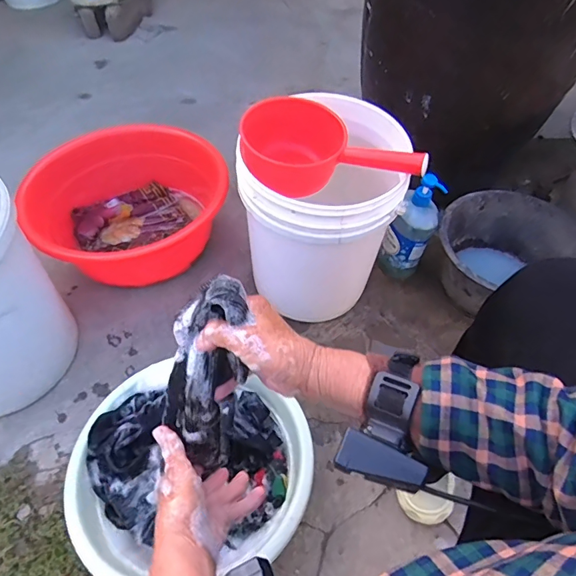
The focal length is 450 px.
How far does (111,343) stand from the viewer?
3.084 ft

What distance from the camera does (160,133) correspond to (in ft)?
3.472

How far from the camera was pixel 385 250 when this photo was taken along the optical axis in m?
1.021

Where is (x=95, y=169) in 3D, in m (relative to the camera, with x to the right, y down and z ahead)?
(-0.462, -0.284, 1.084)

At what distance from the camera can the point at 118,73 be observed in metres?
1.604

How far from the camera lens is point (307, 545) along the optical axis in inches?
28.00

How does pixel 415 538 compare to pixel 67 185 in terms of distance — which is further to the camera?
pixel 67 185

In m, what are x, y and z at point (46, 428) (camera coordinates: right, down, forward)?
(-0.448, 0.260, 0.837)

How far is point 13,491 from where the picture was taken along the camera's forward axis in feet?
2.514

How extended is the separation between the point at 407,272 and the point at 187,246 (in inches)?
19.91

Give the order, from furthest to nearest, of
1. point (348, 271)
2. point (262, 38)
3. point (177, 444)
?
point (262, 38) > point (348, 271) > point (177, 444)

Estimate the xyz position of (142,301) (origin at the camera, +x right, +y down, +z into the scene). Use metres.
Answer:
(-0.322, 0.029, 0.997)

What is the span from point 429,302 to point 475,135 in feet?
1.239

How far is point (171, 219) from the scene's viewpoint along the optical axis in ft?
3.633

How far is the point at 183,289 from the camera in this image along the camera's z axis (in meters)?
1.011

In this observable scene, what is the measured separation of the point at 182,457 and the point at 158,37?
5.922 ft

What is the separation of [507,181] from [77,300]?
3.886 ft

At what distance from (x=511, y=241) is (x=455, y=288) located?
0.213m

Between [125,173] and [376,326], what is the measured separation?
722 mm

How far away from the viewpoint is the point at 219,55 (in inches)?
66.87

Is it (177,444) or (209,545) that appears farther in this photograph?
(177,444)

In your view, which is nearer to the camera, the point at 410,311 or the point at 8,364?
the point at 8,364

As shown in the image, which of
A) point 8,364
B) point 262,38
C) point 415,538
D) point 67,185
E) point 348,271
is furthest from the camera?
point 262,38
